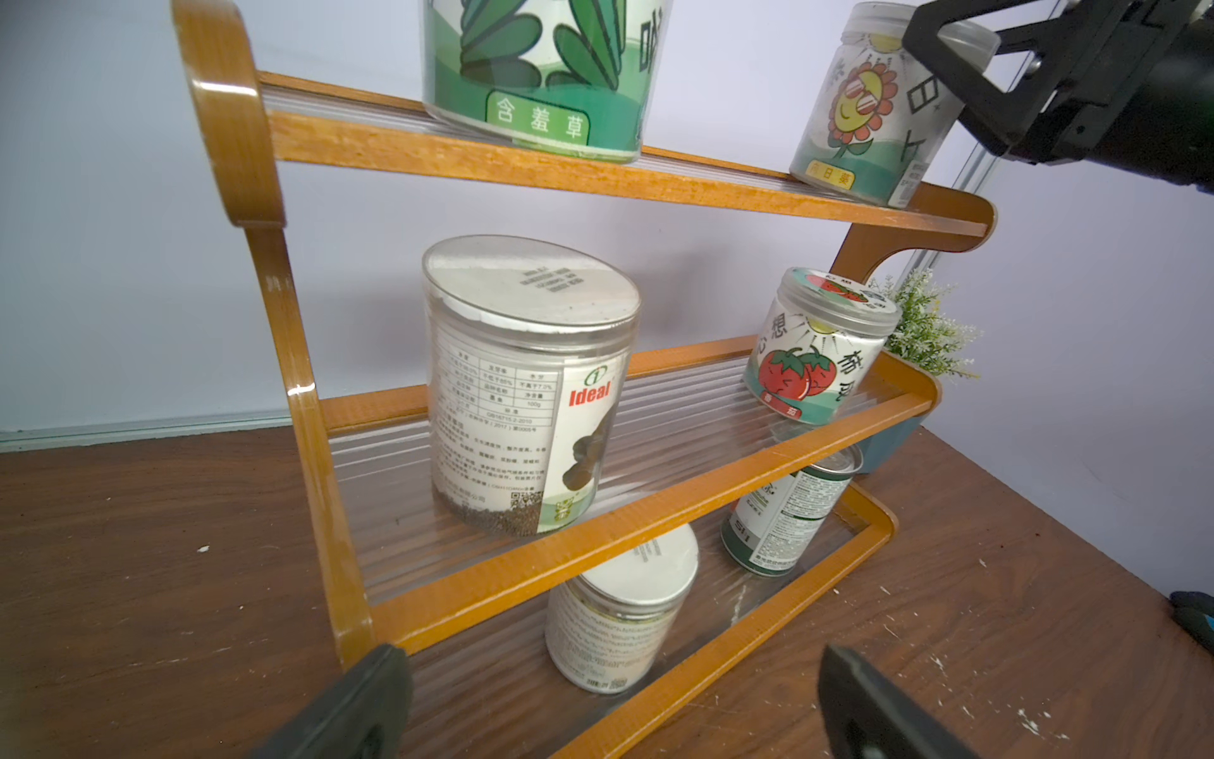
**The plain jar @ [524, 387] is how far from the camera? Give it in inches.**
roughly 5.9 in

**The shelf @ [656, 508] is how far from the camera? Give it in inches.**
roughly 8.5 in

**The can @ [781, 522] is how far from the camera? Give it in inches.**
roughly 14.1 in

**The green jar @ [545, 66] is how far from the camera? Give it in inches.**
roughly 4.9 in

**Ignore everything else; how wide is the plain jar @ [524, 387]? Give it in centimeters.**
roughly 7.4 cm

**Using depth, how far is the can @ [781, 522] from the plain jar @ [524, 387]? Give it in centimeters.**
roughly 28.7 cm

